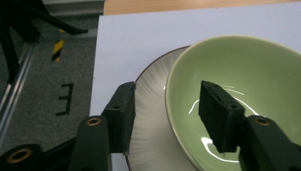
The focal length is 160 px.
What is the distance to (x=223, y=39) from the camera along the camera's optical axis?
0.131m

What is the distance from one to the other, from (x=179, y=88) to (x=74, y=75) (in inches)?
39.39

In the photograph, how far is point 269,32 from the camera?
238mm

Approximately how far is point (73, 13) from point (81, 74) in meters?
0.469

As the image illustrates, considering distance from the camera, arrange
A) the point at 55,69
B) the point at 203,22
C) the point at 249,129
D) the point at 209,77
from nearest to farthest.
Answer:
the point at 249,129 < the point at 209,77 < the point at 203,22 < the point at 55,69

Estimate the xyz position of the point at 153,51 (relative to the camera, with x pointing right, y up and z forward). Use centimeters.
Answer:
(0.5, 4.7, 21.9)

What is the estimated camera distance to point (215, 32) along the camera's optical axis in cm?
23.9

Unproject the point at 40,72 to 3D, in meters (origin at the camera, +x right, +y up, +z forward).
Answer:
(-0.712, 0.087, 1.022)

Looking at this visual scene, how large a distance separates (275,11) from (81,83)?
95.6 centimetres

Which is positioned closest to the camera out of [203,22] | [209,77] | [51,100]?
[209,77]

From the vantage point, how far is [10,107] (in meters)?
0.903

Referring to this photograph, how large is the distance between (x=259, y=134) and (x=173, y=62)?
0.416 feet

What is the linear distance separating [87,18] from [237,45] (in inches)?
51.22

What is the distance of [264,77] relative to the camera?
0.472ft

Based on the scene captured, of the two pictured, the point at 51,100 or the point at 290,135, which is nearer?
the point at 290,135

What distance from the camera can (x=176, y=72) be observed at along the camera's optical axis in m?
0.124

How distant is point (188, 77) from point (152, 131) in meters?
0.062

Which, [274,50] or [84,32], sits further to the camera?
[84,32]

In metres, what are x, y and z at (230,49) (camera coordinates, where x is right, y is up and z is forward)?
(0.070, 0.032, 0.138)

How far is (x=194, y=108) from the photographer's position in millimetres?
164

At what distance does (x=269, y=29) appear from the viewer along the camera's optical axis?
9.47 inches

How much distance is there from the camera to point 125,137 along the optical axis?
74mm
